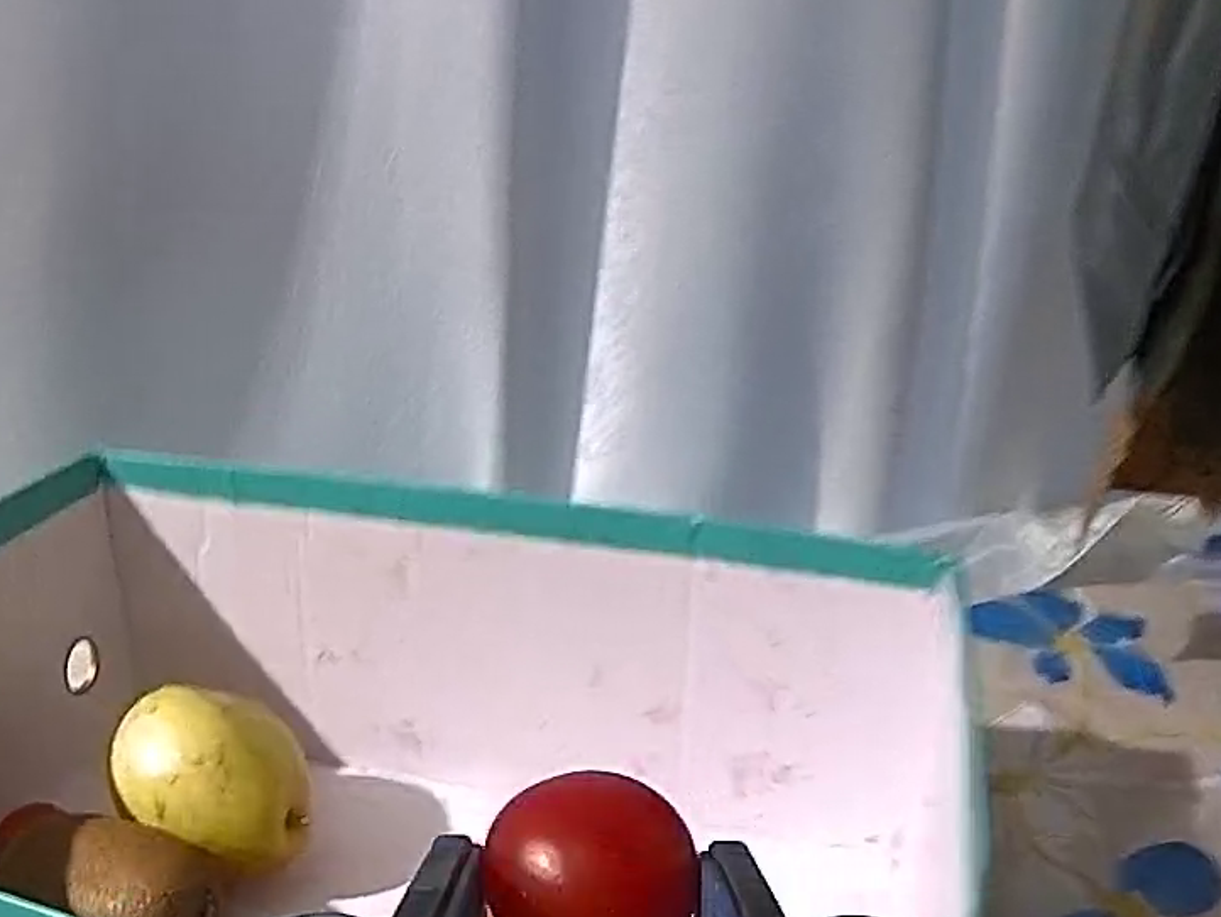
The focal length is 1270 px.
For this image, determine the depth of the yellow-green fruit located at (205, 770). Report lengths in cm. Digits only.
34.3
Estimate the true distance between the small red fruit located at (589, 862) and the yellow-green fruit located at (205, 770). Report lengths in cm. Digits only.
23.6
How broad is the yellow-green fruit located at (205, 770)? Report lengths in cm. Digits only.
6.1
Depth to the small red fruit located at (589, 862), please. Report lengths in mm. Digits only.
134
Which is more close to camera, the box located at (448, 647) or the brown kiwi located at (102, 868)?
brown kiwi
